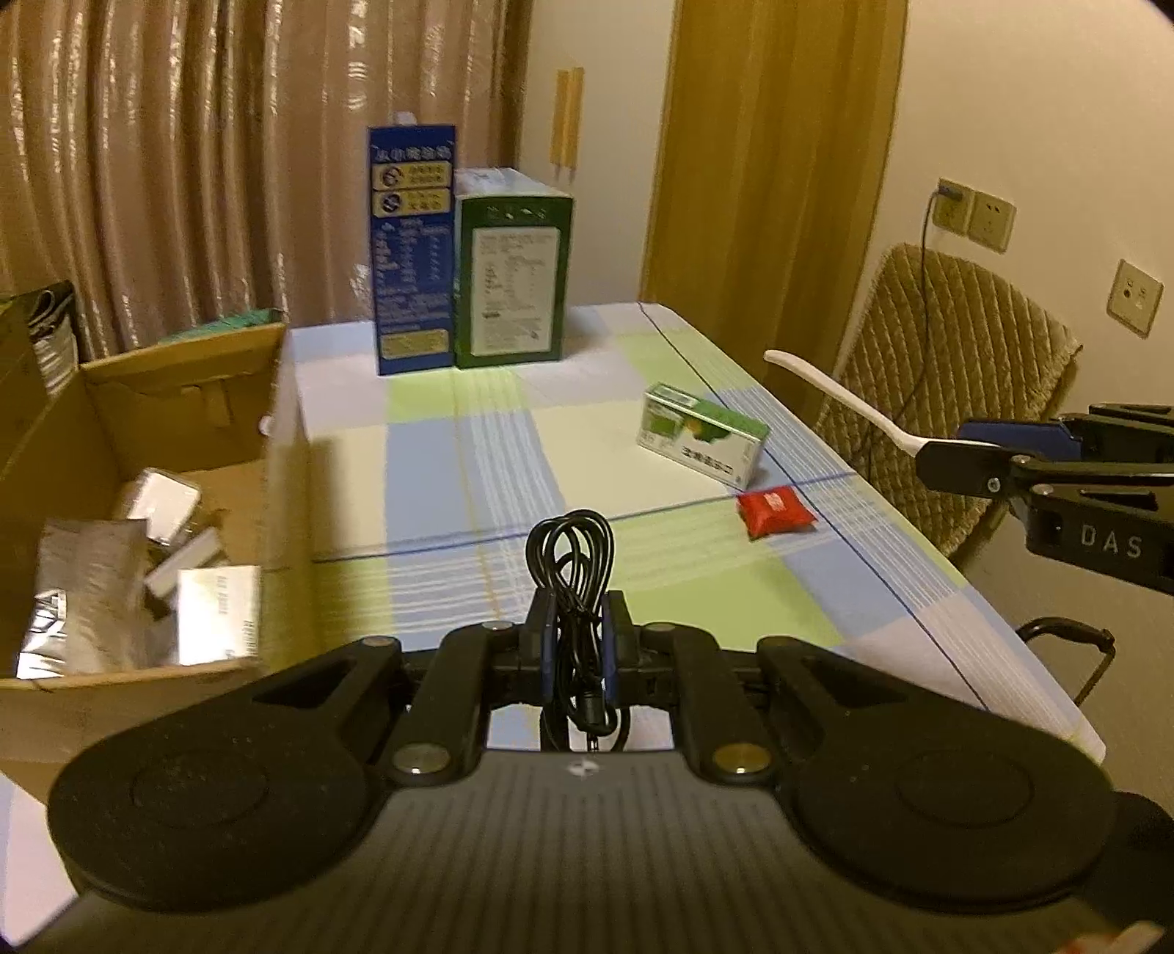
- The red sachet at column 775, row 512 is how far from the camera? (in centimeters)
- 43.5 centimeters.
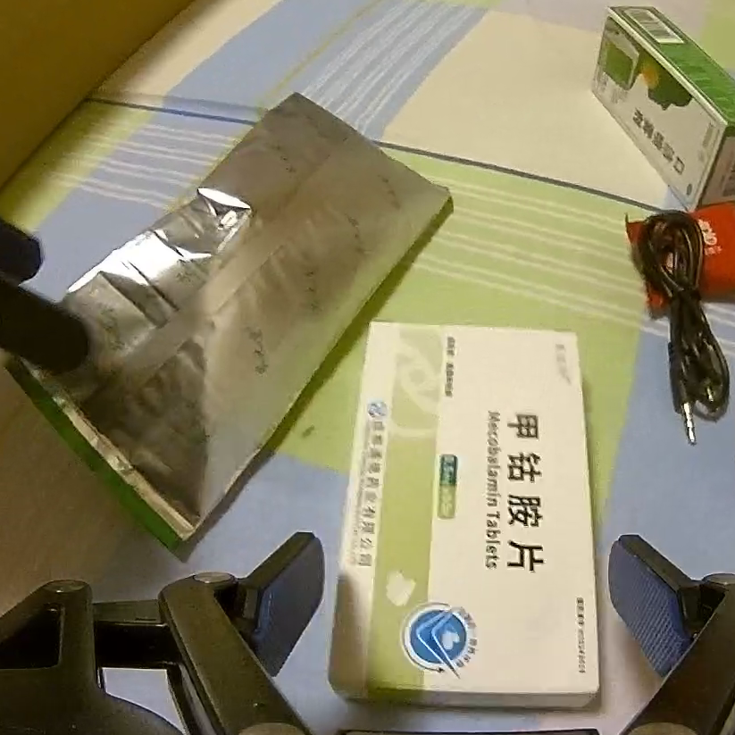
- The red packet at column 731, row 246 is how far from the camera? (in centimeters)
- 27.1 centimeters.
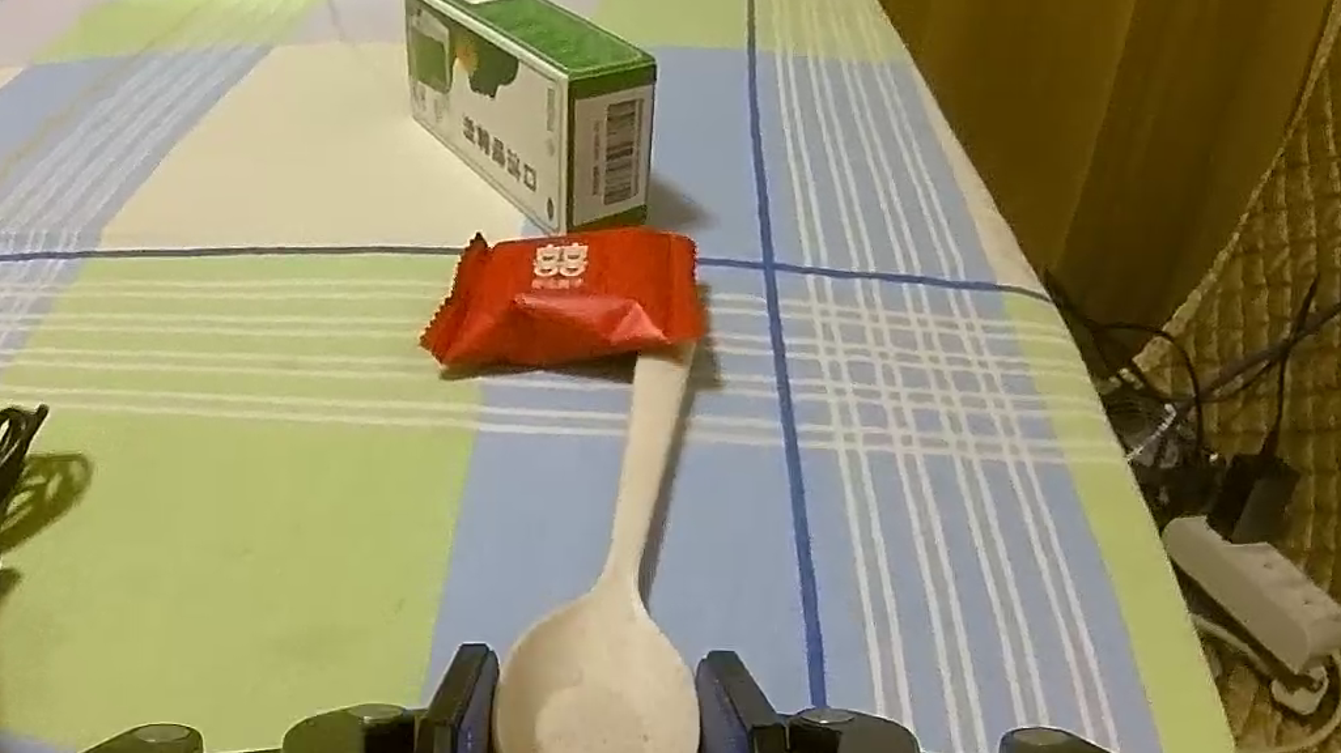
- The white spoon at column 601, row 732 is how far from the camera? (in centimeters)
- 15.0 centimeters.
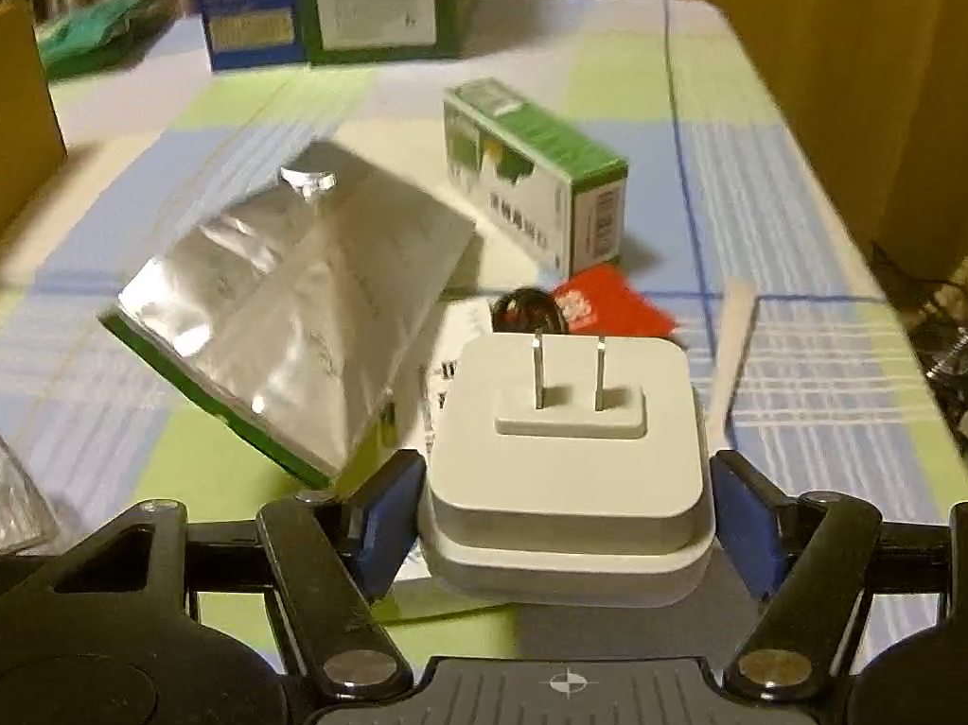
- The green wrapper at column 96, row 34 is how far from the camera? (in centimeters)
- 53.0 centimeters.
